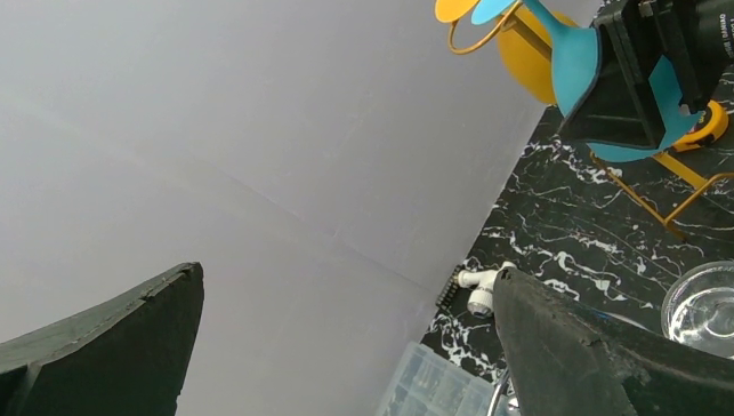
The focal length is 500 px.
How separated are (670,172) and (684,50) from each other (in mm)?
342

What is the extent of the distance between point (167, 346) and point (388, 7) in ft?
2.209

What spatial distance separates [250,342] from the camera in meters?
0.711

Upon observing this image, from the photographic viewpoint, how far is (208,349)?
27.12 inches

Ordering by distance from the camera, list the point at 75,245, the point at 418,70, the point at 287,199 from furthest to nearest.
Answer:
1. the point at 418,70
2. the point at 287,199
3. the point at 75,245

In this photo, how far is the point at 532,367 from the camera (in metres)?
0.119

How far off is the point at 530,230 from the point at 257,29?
47.7cm

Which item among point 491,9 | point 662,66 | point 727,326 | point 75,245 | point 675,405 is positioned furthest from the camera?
point 75,245

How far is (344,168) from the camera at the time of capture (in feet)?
2.365

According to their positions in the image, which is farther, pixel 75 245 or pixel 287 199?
pixel 287 199

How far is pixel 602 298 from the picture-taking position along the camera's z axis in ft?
1.943

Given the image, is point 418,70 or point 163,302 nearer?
point 163,302

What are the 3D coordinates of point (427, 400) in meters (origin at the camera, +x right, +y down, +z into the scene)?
(0.085, 0.270, 0.689)

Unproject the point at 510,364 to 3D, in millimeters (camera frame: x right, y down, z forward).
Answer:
(39, 43, 135)

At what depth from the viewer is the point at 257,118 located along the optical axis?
0.662m

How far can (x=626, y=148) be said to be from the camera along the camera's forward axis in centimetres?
35.8

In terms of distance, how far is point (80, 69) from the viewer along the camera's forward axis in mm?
575

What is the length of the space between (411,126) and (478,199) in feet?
0.572

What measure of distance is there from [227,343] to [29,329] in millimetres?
248

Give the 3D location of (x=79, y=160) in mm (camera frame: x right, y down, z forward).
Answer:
(-351, -58, 589)

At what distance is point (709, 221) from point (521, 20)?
303 millimetres

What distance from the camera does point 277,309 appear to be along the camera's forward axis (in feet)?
2.357

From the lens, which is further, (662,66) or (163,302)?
(662,66)
